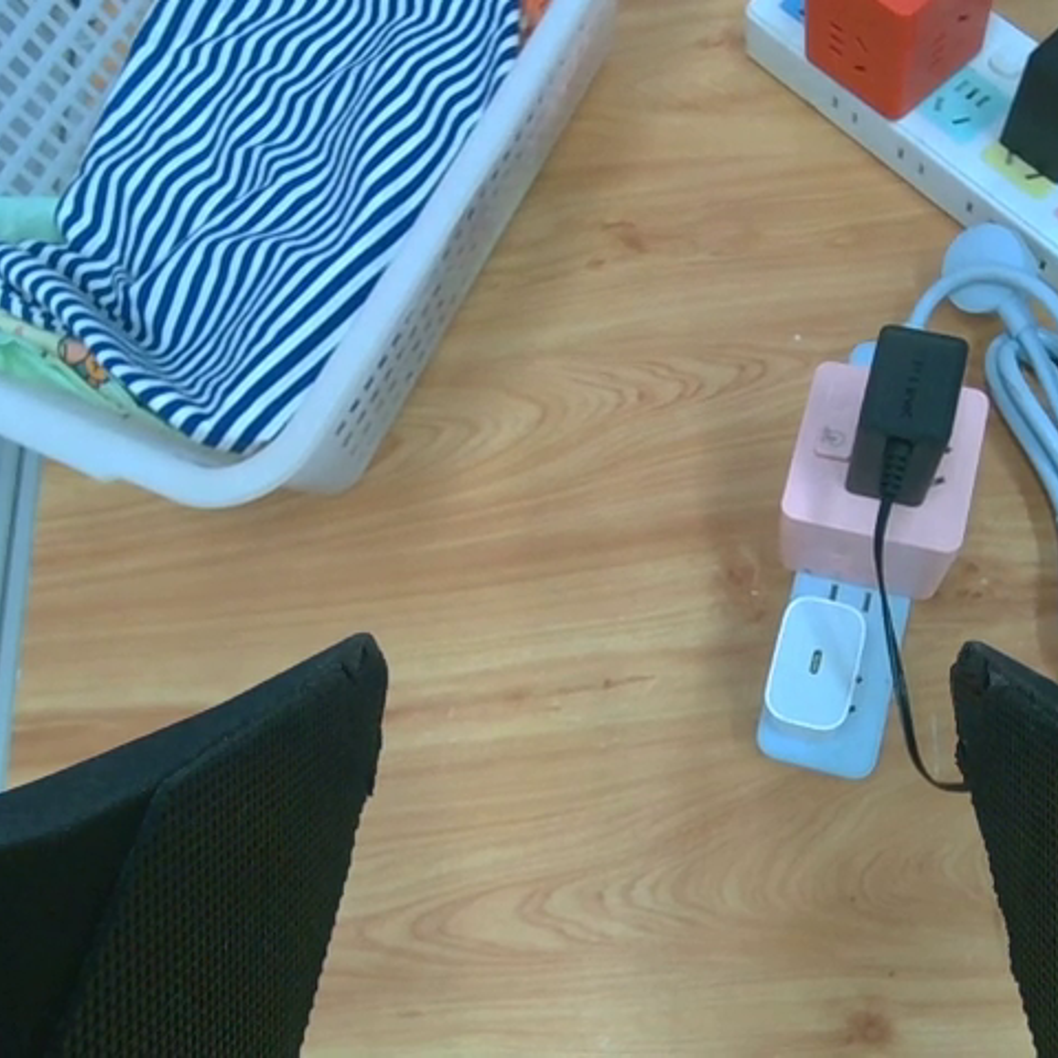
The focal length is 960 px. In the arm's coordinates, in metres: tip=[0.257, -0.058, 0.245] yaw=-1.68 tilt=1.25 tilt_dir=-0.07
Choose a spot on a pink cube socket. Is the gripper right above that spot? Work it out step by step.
Pink cube socket: pixel (836, 521)
Going straight down, the gripper lands at: (733, 808)
Error right in the image: about 0.037 m
Error up in the image: about 0.082 m
Image right, in the arm's axes = (cos(yaw), sin(yaw)) = (cos(-1.68), sin(-1.68)) = (-0.109, -0.994)
Image up, in the arm's axes = (-sin(yaw), cos(yaw)) = (0.994, -0.109)
Move = error right * image right + error up * image up = 0.037 * (-0.109, -0.994) + 0.082 * (0.994, -0.109) = (0.077, -0.046) m
Target = tip + move = (0.257, -0.058) + (0.077, -0.046) = (0.334, -0.104) m
Distance to move = sqrt(0.077^2 + (-0.046)^2) = 0.090 m
Lined up (within 0.02 m)? 0.090 >= 0.02, so no
